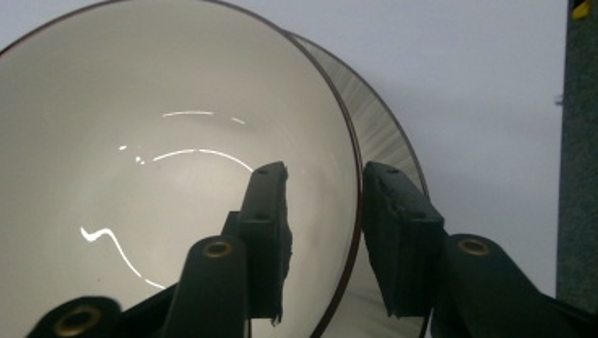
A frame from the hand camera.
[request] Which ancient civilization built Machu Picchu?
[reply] Machu Picchu was built by the Inca.
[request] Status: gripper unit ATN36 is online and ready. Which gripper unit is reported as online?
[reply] ATN36
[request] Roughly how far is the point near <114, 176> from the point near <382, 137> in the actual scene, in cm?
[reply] 11.8 cm
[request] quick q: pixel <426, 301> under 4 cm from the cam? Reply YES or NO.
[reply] NO
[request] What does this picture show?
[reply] A dark robot gripper is positioned over the edge of a shiny cream bowl with a brown rim, with another round dish partly visible beneath it.
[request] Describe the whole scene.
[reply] A glossy off-white bowl with a dark brown rim sits over another round, dark-rimmed dish on a pale surface. The two dark fingers of a gripper reach in from the bottom, one on each side of the bowl's edge. A strip of dark grey runs along the right side of the view.
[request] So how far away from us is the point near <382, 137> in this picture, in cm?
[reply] 13.2 cm
